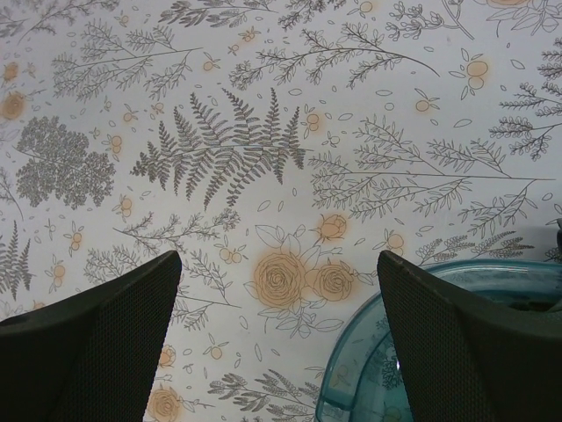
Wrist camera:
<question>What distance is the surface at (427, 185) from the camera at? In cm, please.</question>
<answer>23.6</answer>
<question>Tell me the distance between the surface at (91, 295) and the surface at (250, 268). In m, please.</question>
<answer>0.176</answer>
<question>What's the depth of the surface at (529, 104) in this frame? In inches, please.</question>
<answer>8.8</answer>
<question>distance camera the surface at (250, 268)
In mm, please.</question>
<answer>267</answer>
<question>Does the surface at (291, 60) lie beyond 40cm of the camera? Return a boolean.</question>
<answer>False</answer>
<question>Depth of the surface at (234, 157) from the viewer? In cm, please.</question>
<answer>27.9</answer>
